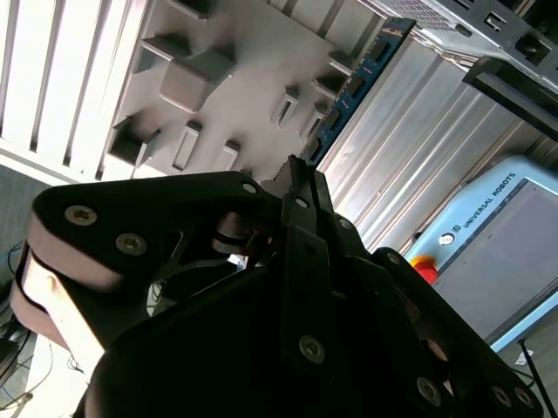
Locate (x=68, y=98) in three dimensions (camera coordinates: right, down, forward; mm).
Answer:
(-232, -119, 379)

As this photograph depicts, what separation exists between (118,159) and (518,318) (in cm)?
58.6

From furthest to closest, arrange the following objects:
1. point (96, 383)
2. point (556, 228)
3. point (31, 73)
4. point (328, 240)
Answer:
point (556, 228) → point (31, 73) → point (328, 240) → point (96, 383)

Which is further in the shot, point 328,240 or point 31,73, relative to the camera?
point 31,73

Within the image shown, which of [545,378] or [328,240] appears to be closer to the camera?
[328,240]

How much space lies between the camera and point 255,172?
1.349 ft

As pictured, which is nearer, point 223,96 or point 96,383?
point 96,383

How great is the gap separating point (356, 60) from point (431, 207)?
0.684 feet

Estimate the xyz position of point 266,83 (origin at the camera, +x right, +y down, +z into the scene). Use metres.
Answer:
(-0.012, -0.129, 0.360)

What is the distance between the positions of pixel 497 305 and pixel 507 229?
5.33 inches

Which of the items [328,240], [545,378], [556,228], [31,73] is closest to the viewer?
[328,240]

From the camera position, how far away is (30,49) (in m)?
0.354

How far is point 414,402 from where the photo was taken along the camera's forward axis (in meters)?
0.064

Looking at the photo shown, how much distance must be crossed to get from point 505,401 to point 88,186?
0.114 meters

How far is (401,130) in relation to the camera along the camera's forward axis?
387 millimetres

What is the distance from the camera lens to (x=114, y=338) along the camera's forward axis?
68 mm

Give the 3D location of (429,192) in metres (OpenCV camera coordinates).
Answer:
(0.187, -0.018, 0.425)

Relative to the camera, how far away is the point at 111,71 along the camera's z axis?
14.26 inches

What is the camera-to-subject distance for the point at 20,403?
183.0 centimetres

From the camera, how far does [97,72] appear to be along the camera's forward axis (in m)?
0.364

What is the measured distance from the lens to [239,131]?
15.16 inches
